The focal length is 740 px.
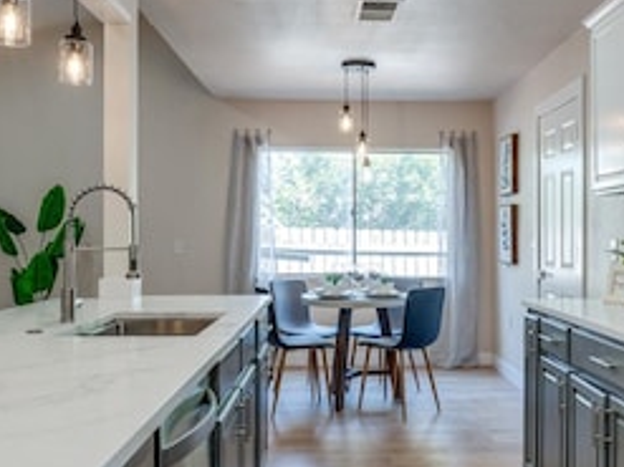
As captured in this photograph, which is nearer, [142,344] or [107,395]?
[107,395]

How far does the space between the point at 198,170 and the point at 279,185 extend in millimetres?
749

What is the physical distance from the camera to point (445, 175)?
680 centimetres

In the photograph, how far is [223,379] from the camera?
2138 mm

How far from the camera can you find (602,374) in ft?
7.72

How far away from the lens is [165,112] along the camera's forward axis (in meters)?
6.29

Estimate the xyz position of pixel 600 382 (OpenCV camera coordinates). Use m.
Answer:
(0.95, 0.49, 2.38)

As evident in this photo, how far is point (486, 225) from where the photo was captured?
21.9ft

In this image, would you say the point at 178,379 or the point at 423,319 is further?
the point at 423,319

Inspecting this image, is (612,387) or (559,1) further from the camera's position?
(559,1)

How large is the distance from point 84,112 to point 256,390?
3.66m

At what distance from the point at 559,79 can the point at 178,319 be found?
10.9ft

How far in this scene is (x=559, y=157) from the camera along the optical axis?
4.77 meters

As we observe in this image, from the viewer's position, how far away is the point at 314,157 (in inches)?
270

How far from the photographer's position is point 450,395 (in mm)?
5461

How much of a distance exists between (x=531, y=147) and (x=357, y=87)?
156 cm

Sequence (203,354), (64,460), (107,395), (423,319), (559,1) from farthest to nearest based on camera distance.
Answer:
(423,319)
(559,1)
(203,354)
(107,395)
(64,460)

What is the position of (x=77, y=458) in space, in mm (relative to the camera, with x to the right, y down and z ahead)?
(-307, 297, 1000)

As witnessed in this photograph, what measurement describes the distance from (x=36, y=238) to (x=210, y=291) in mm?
1470

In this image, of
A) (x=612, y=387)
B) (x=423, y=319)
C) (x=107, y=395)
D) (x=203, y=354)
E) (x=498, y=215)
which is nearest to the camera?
(x=107, y=395)

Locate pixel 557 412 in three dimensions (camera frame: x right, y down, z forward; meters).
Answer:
(0.95, 0.69, 2.80)

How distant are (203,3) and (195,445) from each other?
295cm

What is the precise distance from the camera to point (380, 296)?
5.17 m
